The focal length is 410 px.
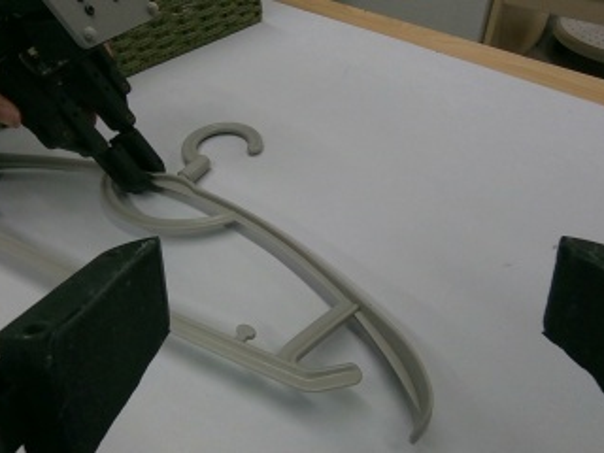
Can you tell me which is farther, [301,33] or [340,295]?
[301,33]

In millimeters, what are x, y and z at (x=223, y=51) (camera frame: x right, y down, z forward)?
(-88, -197, 463)

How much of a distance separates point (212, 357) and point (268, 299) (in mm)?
44

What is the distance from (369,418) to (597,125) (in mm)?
308

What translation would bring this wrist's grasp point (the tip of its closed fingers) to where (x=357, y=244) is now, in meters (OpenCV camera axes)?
(0.022, 0.003, 0.147)

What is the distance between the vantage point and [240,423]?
7.45 inches

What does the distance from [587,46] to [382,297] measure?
172.2 centimetres

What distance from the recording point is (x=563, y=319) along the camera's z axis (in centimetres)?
9.1

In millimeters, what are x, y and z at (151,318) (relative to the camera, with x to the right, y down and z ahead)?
(-30, 18, 82)

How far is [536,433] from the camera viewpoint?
177 mm

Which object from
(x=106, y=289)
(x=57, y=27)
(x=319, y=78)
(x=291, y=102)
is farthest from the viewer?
(x=319, y=78)

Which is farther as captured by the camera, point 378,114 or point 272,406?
point 378,114

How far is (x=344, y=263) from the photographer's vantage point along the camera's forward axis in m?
0.250

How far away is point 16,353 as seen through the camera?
57mm

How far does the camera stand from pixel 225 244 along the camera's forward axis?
0.266 m

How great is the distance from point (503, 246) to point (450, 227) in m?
0.034

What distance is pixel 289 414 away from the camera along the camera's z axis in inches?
7.51

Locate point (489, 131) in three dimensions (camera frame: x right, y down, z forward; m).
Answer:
(0.155, -0.079, 0.332)

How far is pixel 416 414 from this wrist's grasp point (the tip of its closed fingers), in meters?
0.115

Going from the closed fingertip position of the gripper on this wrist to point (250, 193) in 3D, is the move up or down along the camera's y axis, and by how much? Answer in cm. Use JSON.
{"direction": "up", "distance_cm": 3.2}

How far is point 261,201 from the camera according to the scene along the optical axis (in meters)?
0.292

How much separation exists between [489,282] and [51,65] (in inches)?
11.18

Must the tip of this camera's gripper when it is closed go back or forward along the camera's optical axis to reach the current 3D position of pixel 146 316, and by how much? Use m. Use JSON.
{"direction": "back", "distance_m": 0.032}

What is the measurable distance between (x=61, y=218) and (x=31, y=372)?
0.271 metres

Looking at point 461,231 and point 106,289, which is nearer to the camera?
point 106,289

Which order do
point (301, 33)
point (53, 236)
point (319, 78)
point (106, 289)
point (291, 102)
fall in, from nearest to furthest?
point (106, 289) < point (53, 236) < point (291, 102) < point (319, 78) < point (301, 33)

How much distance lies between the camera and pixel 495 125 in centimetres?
33.7
